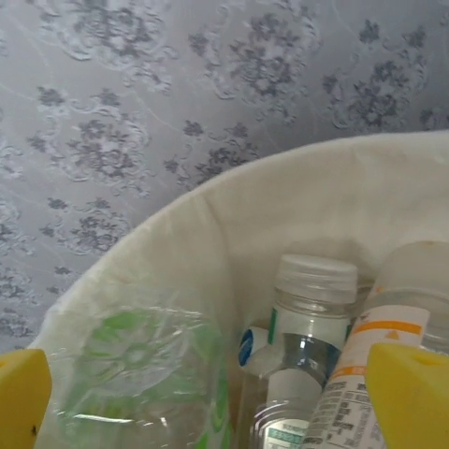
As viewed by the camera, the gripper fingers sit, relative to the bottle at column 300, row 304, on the left.
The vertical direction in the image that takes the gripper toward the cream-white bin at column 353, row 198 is up.
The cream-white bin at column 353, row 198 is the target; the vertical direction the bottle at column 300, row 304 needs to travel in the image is up.
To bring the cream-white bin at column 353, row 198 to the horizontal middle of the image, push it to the left.
